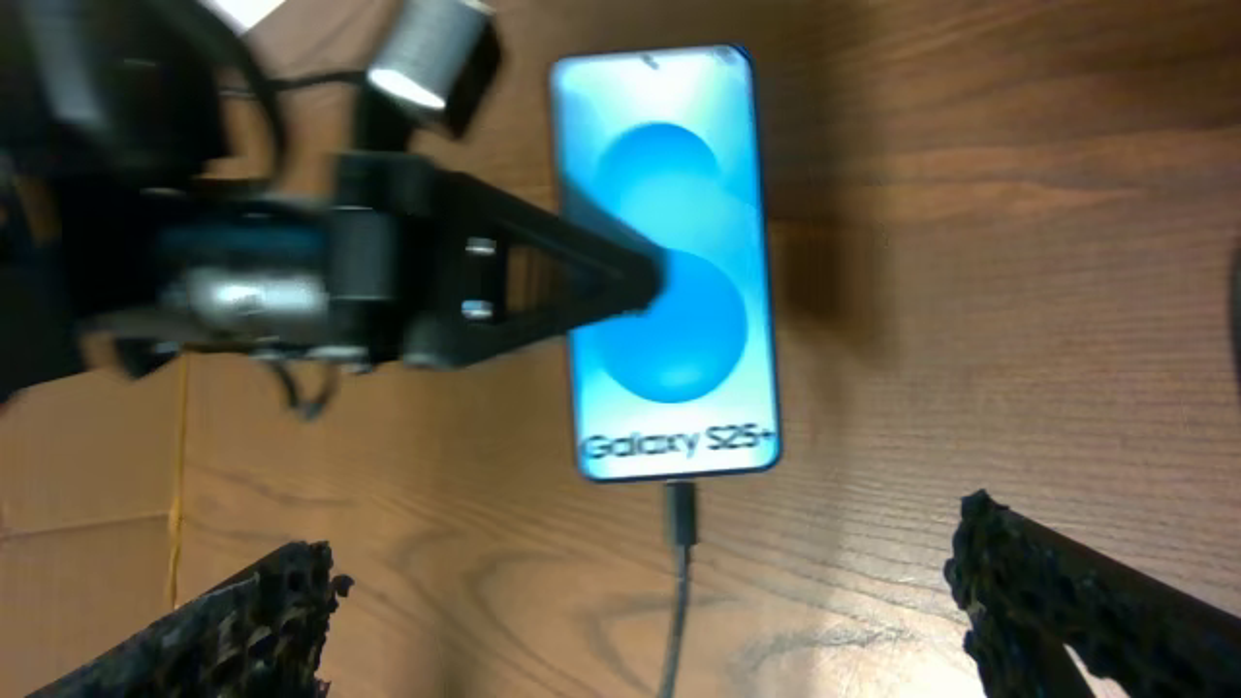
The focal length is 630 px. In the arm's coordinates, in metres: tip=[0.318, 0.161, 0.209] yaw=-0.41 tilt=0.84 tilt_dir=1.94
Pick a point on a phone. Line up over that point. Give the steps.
Phone: at (652, 107)
Spot straight below the gripper: (937, 485)
Gap right in the picture ≈ -0.066 m
Gap up in the picture ≈ 0.141 m
Picture right, in the arm's axes = (cos(yaw), sin(yaw)) = (cos(-0.41), sin(-0.41)) = (0.917, -0.399)
Picture up, in the arm's axes = (-sin(yaw), cos(yaw)) = (0.399, 0.917)
Move = gap right × picture right + gap up × picture up = -0.066 × (0.917, -0.399) + 0.141 × (0.399, 0.917) = (-0.004, 0.156) m
Target = tip + move = (0.318, 0.161) + (-0.004, 0.156) = (0.314, 0.317) m
Distance to move = √((-0.004)² + 0.156²) = 0.156 m
Already lined up (within 0.02 m)? 0.156 ≥ 0.02, so no
